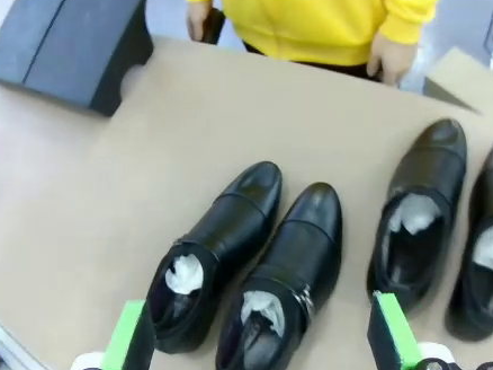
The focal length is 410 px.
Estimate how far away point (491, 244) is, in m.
0.388
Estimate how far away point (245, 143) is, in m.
0.596
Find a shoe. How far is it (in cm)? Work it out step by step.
Position in the image: (281, 294)
Endpoints: (250, 272), (316, 312)
Span in pixels = sqrt((316 - 250)^2 + (312 - 272)^2) = 77 px
Actual span ≈ 8.1 cm
Distance = focal length * actual span / span in pixels = 410 * 8.1 / 77 = 43.1 cm
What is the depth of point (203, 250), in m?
0.441
